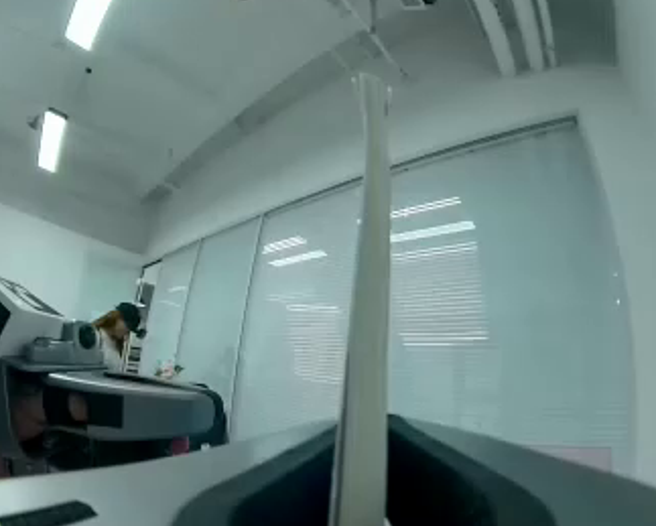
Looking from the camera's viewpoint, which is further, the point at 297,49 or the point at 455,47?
the point at 297,49

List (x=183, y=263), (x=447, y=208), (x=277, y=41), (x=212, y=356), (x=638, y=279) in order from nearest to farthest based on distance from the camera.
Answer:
1. (x=638, y=279)
2. (x=447, y=208)
3. (x=277, y=41)
4. (x=212, y=356)
5. (x=183, y=263)

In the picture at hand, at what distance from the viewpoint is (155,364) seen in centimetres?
295.5

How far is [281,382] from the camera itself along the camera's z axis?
1.69 m

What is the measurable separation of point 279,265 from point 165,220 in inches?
108.36

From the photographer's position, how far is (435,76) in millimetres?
1626

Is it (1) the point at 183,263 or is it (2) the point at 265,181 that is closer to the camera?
(2) the point at 265,181

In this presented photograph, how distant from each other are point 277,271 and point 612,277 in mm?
1801

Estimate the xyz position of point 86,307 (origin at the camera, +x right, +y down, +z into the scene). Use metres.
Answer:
(-3.249, 0.567, 3.610)

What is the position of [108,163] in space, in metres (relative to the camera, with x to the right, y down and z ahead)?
(-2.853, -1.280, 3.522)

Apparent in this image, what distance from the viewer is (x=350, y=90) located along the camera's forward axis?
2121 millimetres

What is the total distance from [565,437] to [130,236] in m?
5.10

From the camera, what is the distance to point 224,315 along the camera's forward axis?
89.99 inches

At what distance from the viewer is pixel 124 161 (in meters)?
3.47

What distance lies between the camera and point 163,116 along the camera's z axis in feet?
8.90

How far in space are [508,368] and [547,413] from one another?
0.712 ft

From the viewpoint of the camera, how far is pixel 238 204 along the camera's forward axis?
8.674 feet

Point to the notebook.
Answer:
(370, 267)
